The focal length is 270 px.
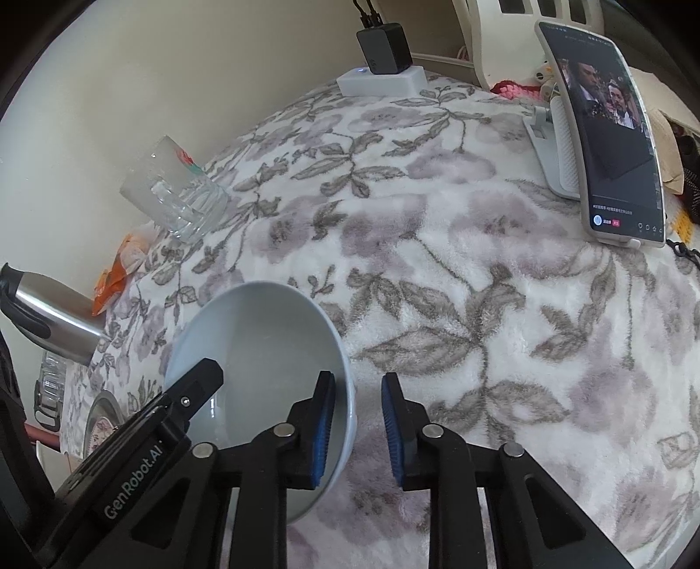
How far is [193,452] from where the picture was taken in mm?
61

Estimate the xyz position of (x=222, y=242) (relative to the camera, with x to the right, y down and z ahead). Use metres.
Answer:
(-0.129, -0.065, 0.235)

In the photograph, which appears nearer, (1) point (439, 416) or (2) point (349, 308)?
(1) point (439, 416)

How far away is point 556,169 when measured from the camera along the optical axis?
0.448 feet

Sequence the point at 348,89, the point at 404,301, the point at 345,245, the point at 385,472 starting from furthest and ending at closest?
1. the point at 348,89
2. the point at 345,245
3. the point at 404,301
4. the point at 385,472

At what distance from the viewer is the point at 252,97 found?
338mm

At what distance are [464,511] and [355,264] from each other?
0.15m

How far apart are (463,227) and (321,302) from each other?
0.326 feet

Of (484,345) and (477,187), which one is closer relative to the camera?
(484,345)

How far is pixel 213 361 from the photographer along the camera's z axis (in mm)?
137

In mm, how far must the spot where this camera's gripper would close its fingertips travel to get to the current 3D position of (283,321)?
47

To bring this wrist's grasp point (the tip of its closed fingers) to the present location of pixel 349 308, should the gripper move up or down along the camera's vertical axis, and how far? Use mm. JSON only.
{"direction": "up", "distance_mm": 37}

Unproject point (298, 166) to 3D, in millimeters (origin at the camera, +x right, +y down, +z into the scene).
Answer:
(-57, -143, 240)

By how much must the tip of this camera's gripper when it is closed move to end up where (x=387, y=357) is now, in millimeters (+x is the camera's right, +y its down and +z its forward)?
(16, -11, 9)

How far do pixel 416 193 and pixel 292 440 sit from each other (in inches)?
6.59

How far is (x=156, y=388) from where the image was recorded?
0.667ft

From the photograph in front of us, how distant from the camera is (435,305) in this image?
0.455ft

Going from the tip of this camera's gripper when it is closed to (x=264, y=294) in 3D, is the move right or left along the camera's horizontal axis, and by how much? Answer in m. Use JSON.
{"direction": "left", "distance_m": 0.045}

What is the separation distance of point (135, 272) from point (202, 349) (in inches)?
12.55

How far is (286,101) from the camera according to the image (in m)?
0.37

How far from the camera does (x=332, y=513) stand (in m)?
0.11

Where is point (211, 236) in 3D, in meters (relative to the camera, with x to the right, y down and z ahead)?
(-0.153, -0.077, 0.250)

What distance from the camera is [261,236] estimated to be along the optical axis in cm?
21.4

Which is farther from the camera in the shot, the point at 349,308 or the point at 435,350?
the point at 349,308

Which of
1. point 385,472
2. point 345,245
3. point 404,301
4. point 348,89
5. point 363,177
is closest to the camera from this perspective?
point 385,472

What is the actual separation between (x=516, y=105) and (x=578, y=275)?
0.671 ft

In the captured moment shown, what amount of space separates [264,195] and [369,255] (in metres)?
0.14
